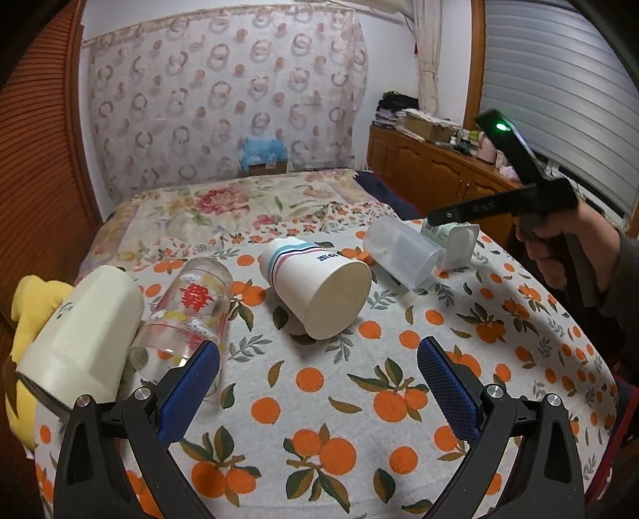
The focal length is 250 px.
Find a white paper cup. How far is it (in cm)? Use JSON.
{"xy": [324, 287], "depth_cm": 16.9}
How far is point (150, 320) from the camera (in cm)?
13.4
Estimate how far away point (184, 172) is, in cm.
167.3
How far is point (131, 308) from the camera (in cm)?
16.2
